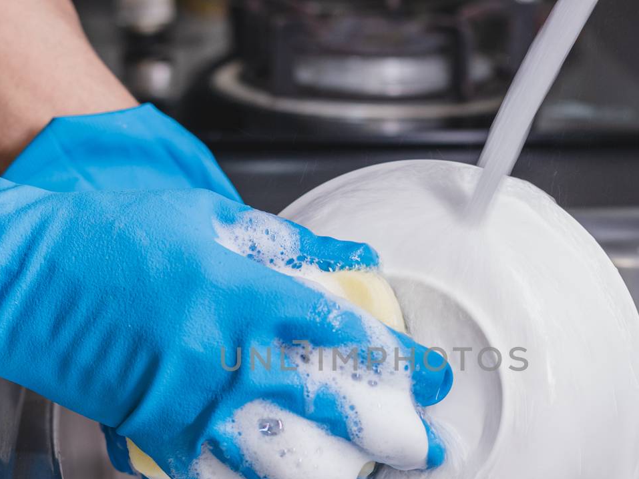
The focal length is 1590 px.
[INFO] the white ceramic bowl depth (from camera) (millimetres): 630
[INFO] the white ceramic bowl at pixel column 497, row 417 to the yellow sponge at pixel column 337, row 285 straight line (millimetres): 82
[INFO] range the spot at column 430, row 433 to the gas stove burner at pixel column 344, row 108 (millimetres): 571
[INFO] farther item, the spot at column 549, row 277 vs the gas stove burner at pixel column 344, row 108: gas stove burner at pixel column 344, row 108
[INFO] 3D dist the spot at column 247, row 135 to the spot at column 549, row 277 (millimetres): 511
